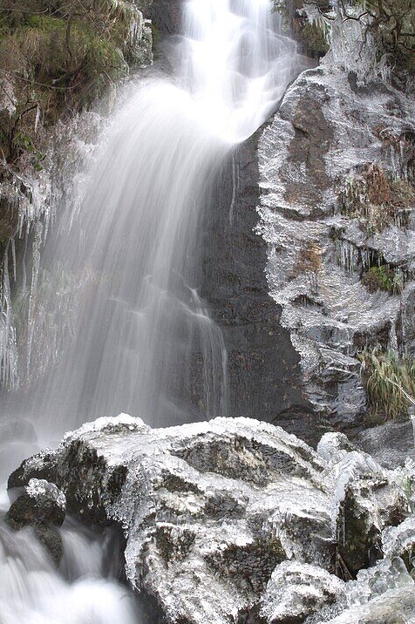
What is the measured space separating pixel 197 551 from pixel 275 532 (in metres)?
0.53

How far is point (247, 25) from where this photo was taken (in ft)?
43.0

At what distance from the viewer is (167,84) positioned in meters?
11.4

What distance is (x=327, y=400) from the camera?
798cm

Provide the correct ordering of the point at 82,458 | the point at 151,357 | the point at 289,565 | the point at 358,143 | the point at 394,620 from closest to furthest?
the point at 394,620 → the point at 289,565 → the point at 82,458 → the point at 151,357 → the point at 358,143

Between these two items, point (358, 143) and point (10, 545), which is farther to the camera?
point (358, 143)

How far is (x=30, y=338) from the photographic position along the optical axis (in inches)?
329

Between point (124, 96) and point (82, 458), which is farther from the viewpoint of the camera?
point (124, 96)

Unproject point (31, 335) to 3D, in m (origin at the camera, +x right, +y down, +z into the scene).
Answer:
(-2.08, 0.27, 8.37)

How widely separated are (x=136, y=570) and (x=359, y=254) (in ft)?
18.5

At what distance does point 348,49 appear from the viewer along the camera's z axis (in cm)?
1140

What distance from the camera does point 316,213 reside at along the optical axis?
29.7 feet

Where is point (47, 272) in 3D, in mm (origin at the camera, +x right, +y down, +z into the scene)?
(-1959, -485, 8663)

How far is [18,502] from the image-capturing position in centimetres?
499

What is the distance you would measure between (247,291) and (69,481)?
3.81 metres

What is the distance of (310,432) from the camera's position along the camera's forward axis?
783cm

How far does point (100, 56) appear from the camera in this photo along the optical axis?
1006 centimetres

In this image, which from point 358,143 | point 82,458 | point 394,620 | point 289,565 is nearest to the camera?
point 394,620

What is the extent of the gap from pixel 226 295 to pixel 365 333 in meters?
1.74

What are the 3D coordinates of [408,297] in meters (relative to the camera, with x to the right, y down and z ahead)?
(2.49, -0.18, 8.67)

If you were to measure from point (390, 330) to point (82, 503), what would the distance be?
15.4ft

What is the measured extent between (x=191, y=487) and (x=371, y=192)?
228 inches

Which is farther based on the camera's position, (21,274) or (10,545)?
(21,274)
